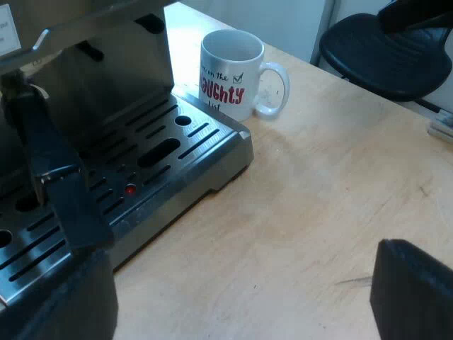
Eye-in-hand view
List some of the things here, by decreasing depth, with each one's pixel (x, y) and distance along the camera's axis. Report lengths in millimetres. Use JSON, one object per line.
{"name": "black chair", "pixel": [408, 65], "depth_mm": 1093}
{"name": "white mug", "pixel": [232, 64], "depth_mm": 513}
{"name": "silver espresso machine", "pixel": [100, 148], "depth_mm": 446}

